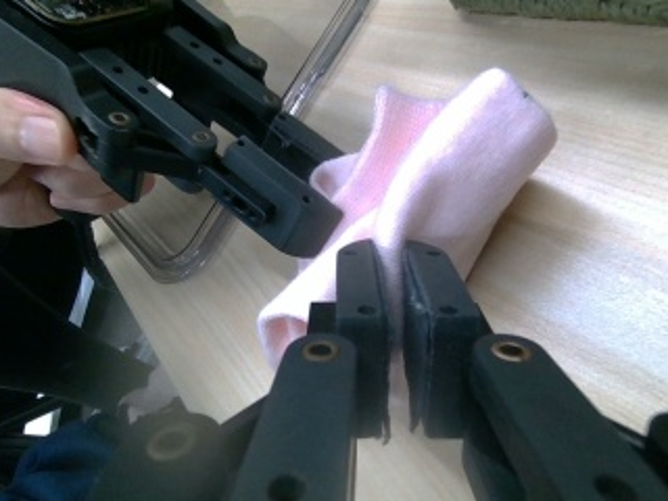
Which is nearest the camera out of the point at (612, 67) and the point at (466, 163)?

The point at (466, 163).

How far off is the point at (489, 472) from the point at (612, 67)?

About 12.7 cm.

Pick the nearer of the point at (360, 193) and the point at (489, 472).

The point at (489, 472).

